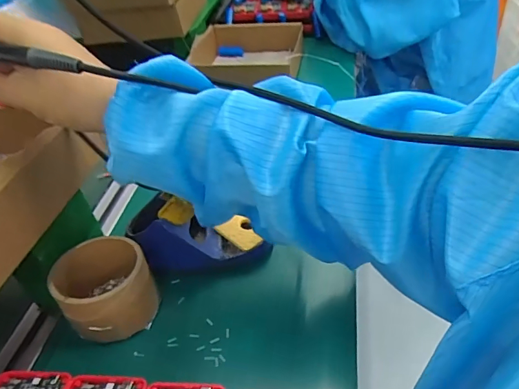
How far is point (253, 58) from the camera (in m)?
0.780
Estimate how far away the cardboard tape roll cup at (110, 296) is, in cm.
40.7
